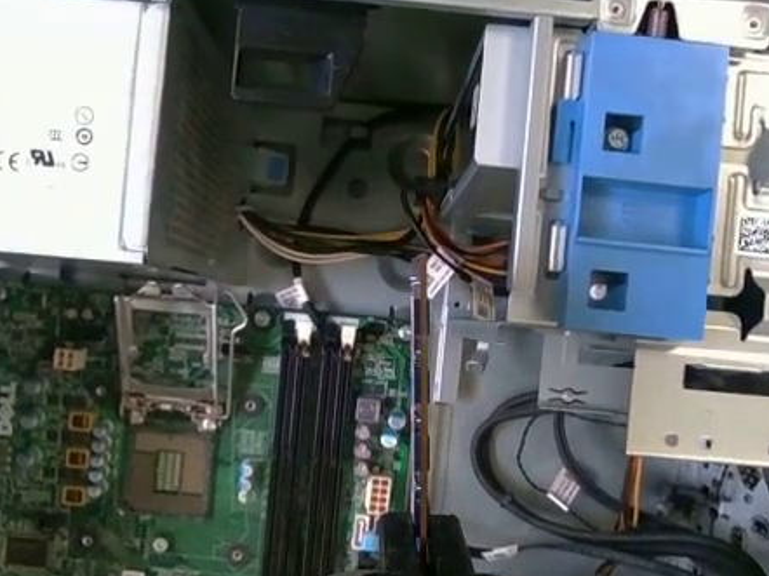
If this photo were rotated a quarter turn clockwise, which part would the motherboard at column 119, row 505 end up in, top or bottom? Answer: top
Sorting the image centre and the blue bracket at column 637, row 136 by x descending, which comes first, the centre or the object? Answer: the object
